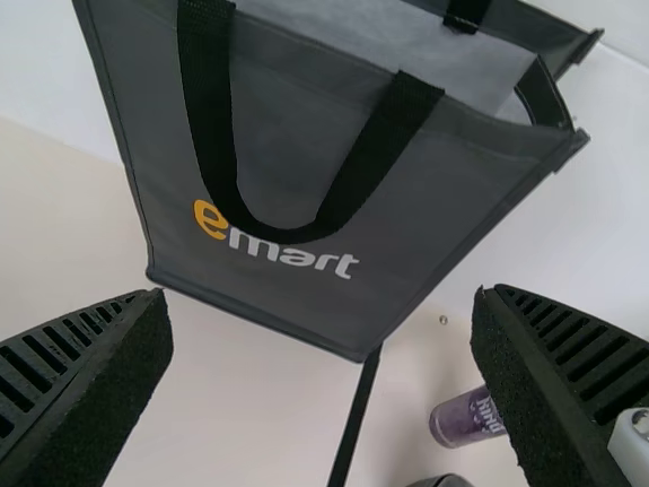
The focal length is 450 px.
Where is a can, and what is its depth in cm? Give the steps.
Location: (465, 419)
Opposite edges: (454, 398), (473, 441)
Span in pixels = √((473 − 454)² + (441 − 398)²) = 47 px
Real span ≈ 5.1 cm
Distance = focal length × real span ÷ span in pixels = 450 × 5.1 ÷ 47 = 48.8 cm
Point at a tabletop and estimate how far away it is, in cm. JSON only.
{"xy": [239, 429], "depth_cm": 49.4}
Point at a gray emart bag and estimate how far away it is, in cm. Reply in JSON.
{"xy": [296, 170], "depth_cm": 29.3}
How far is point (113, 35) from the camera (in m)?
0.263
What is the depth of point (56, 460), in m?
0.068
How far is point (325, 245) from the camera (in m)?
0.371
